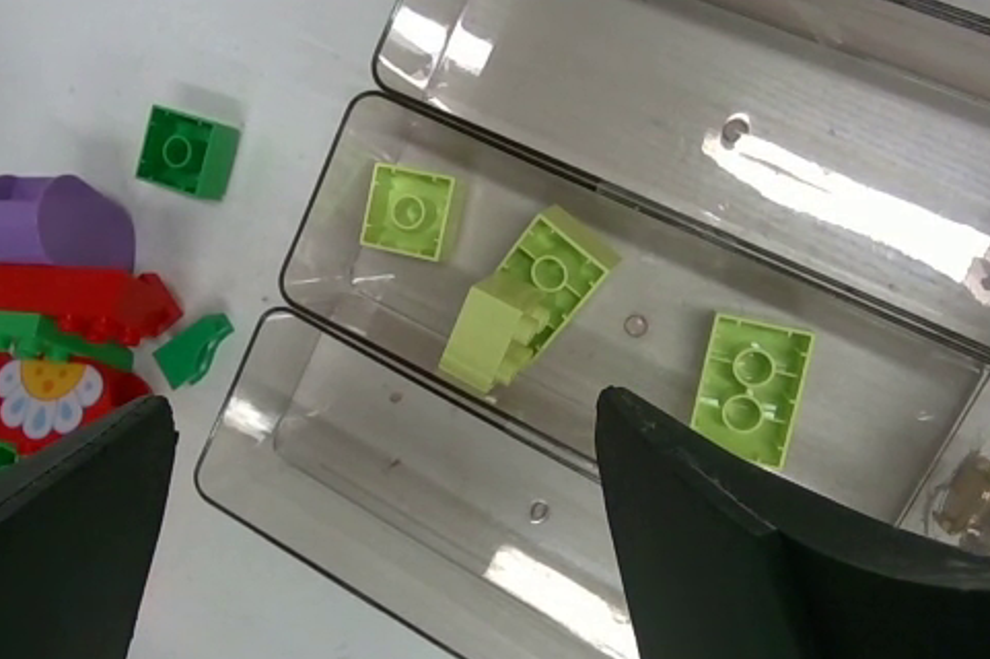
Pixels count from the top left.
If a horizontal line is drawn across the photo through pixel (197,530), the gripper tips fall above it.
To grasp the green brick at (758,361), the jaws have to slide right.
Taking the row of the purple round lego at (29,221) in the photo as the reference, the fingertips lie below it.
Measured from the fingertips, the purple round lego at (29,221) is 21.6 centimetres away.
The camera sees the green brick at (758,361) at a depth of 27.1 centimetres.
